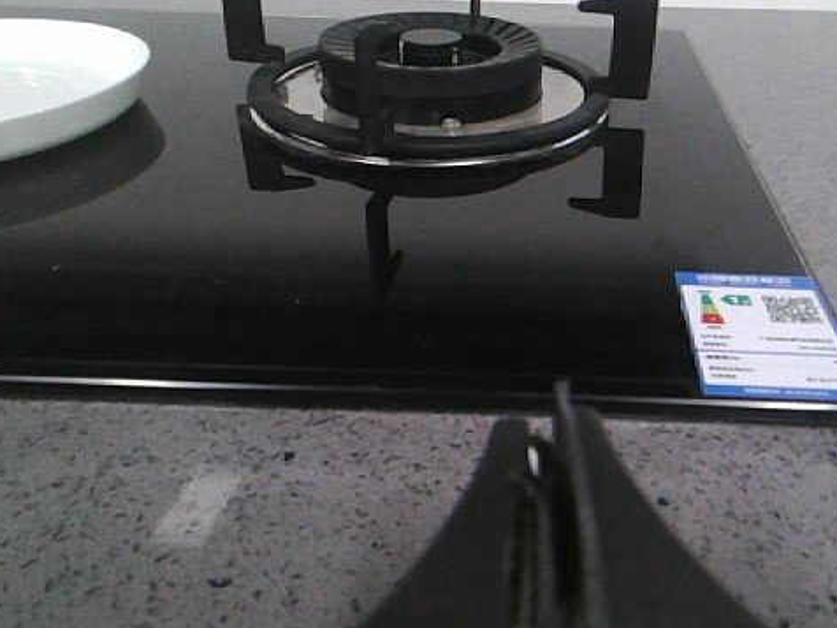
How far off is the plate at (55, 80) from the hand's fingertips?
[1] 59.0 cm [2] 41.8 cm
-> 2
